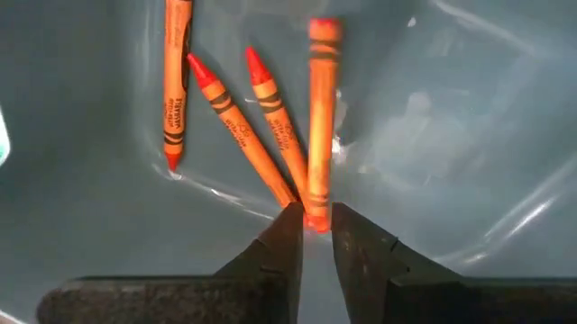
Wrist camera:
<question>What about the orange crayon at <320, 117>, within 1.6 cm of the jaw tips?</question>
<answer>no</answer>
